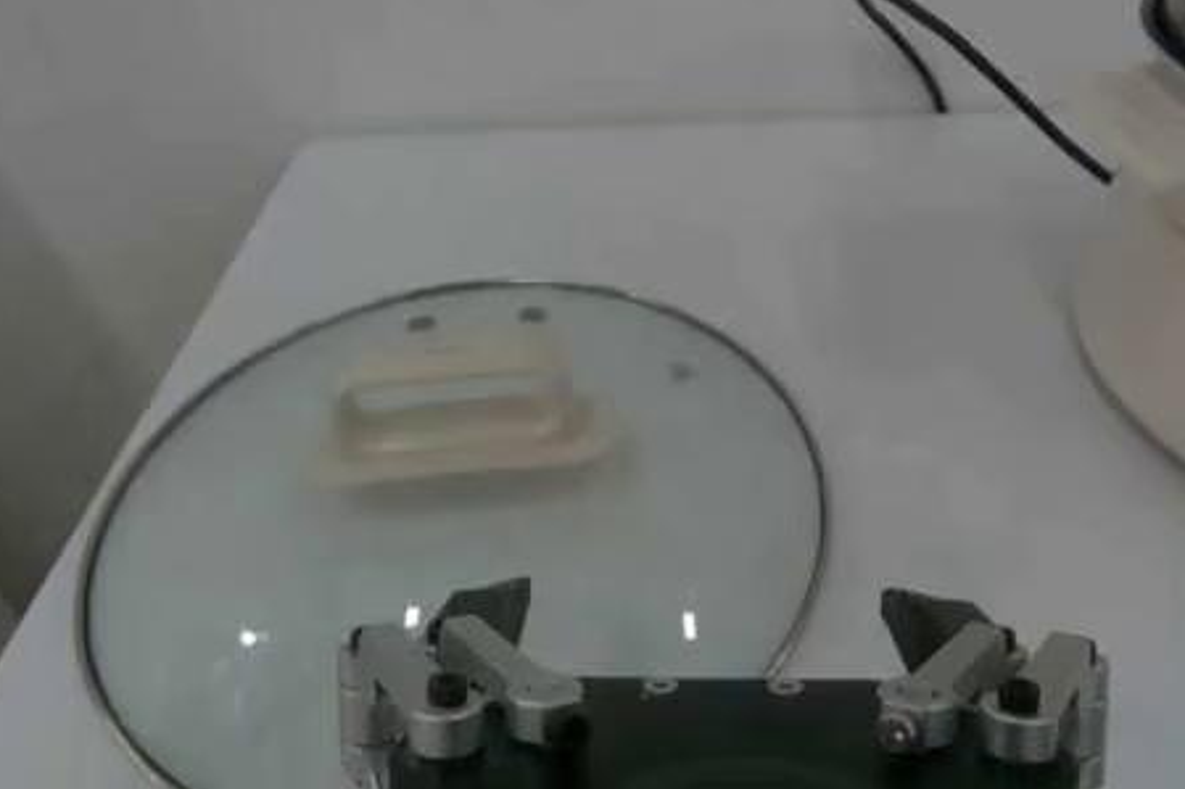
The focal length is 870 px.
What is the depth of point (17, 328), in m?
0.680
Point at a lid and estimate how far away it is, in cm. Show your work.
Location: (484, 434)
Opposite edges: (96, 694), (782, 391)
Size in pixels = √((782 − 96)² + (694 − 391)²) = 750 px
Actual size ≈ 27.9 cm
Distance from the camera = focal length × actual size ÷ size in pixels = 870 × 27.9 ÷ 750 = 32.4 cm
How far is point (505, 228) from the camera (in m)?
0.506
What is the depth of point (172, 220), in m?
0.632
